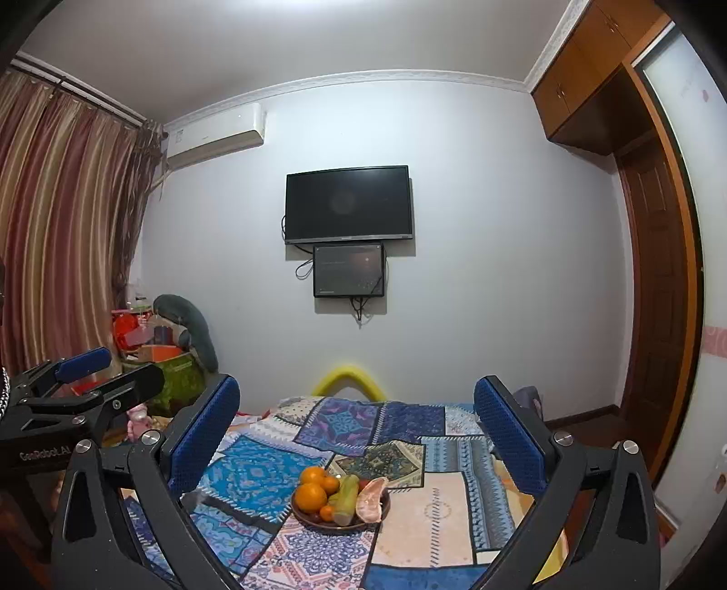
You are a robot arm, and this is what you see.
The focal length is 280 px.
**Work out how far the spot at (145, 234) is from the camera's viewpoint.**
5.9 ft.

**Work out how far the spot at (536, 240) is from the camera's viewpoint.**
4.7 ft.

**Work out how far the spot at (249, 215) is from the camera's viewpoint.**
5.5 ft.

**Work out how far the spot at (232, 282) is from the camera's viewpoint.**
5.5 ft.

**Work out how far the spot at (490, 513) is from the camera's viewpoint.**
1.2 ft.

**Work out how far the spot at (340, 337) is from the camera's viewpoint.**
5.3 ft.

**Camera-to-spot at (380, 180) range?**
4.9 ft.

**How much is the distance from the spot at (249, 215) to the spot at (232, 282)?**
1.4 ft.

